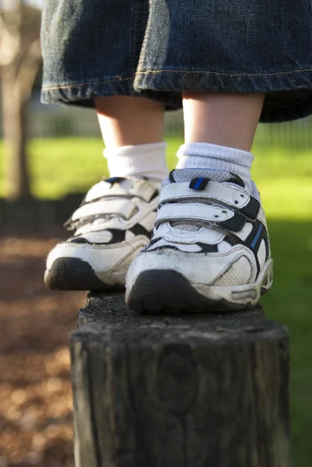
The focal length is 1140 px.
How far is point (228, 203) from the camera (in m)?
0.951
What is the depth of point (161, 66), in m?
0.976
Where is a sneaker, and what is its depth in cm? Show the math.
Location: (202, 248)
Edge pixels: (164, 310), (242, 181)
Apparent span = √((242 − 164)² + (310 − 181)²) = 151 px
Actual span ≈ 12.3 cm
Depth = focal length × actual span / apparent span = 1140 × 12.3 / 151 = 92.9 cm
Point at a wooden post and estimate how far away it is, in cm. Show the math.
Location: (179, 389)
Edge pixels: (72, 377), (288, 400)
Apparent span = √((288 − 72)² + (400 − 377)²) = 217 px
Actual span ≈ 14.2 cm
Depth = focal length × actual span / apparent span = 1140 × 14.2 / 217 = 74.6 cm
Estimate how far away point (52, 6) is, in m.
1.131
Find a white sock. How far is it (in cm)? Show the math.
Location: (217, 160)
Edge pixels: (179, 150), (249, 169)
Apparent span = √((249 − 179)² + (169 − 150)²) = 73 px
Actual span ≈ 6.4 cm
Depth = focal length × actual span / apparent span = 1140 × 6.4 / 73 = 99.9 cm
